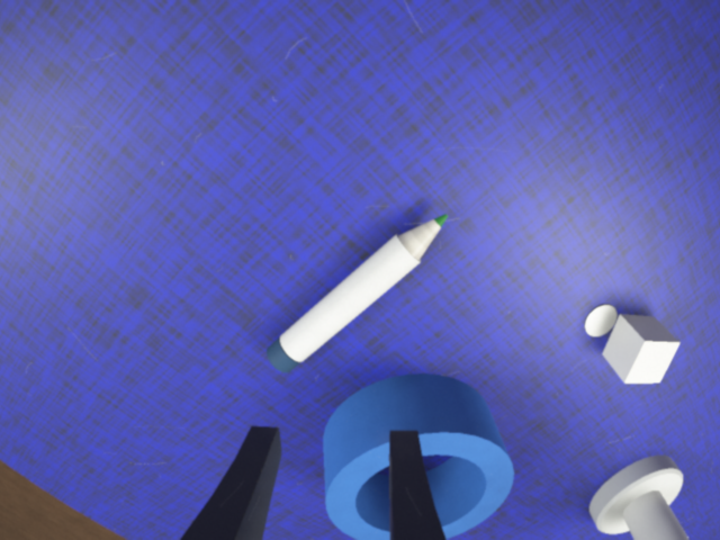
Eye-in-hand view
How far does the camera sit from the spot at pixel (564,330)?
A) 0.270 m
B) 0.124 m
A)
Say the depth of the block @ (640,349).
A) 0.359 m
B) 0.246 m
B)
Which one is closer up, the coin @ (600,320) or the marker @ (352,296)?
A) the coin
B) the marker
B)
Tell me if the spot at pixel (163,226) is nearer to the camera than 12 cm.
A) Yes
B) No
B)
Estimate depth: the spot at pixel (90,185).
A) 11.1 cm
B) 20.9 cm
B)
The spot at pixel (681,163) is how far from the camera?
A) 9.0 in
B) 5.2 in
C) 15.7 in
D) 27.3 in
A)
